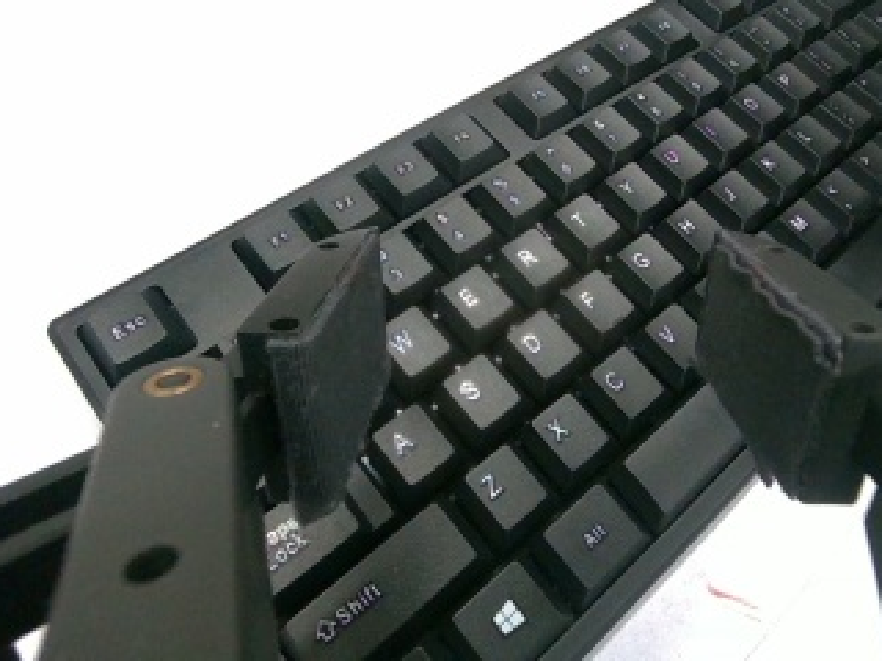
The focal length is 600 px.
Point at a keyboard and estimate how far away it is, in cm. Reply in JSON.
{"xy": [737, 117], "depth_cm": 18.8}
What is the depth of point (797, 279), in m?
0.09
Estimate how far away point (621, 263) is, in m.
0.16
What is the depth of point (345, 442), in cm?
9.0
